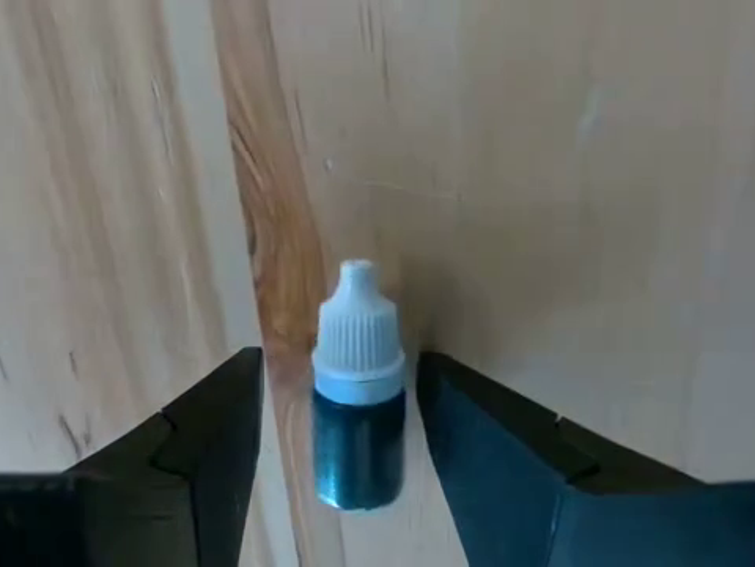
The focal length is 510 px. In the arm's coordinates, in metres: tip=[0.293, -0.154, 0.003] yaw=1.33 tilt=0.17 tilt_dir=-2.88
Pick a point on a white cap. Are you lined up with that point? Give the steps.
White cap: at (357, 336)
Spot straight below the gripper: (352, 376)
Error right in the picture ≈ 0.001 m
Error up in the picture ≈ 0.013 m
Picture right, in the arm's axes = (cos(yaw), sin(yaw)) = (cos(1.33), sin(1.33)) = (0.238, 0.971)
Picture up, in the arm's axes = (-sin(yaw), cos(yaw)) = (-0.971, 0.238)
Move = error right * picture right + error up * picture up = 0.001 * (0.238, 0.971) + 0.013 * (-0.971, 0.238) = (-0.012, 0.004) m
Target = tip + move = (0.293, -0.154) + (-0.012, 0.004) = (0.281, -0.150) m
Distance to move = sqrt((-0.012)^2 + 0.004^2) = 0.013 m
Lined up (within 0.02 m)? 0.013 < 0.02, so yes
